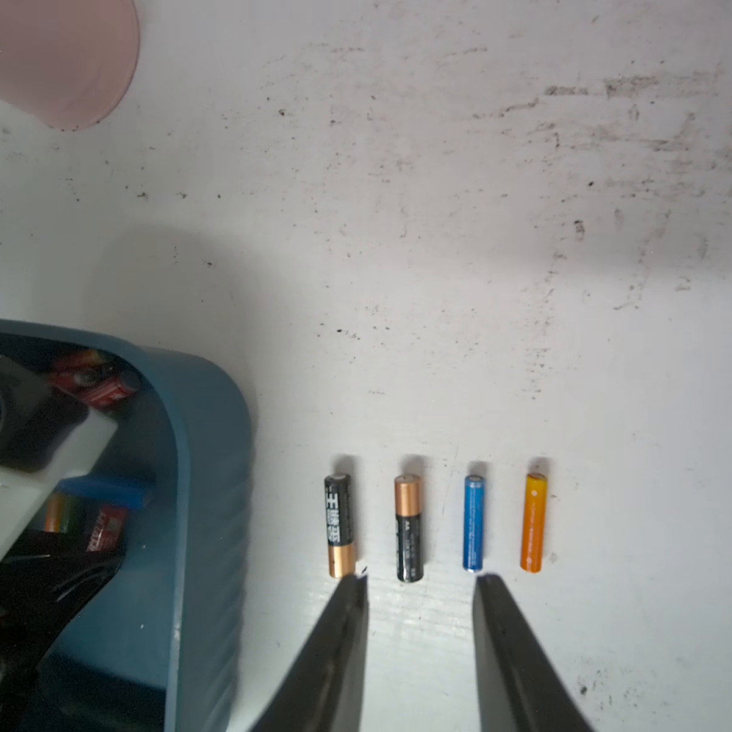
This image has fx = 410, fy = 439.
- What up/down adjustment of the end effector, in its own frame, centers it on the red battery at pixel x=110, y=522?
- down: 97 millimetres
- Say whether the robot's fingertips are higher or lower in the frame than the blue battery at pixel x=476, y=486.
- lower
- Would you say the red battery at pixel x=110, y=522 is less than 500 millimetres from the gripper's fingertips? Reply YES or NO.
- YES
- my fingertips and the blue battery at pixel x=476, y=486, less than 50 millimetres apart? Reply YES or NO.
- NO
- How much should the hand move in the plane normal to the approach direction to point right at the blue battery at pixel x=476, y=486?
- right: 31 millimetres, down: 51 millimetres
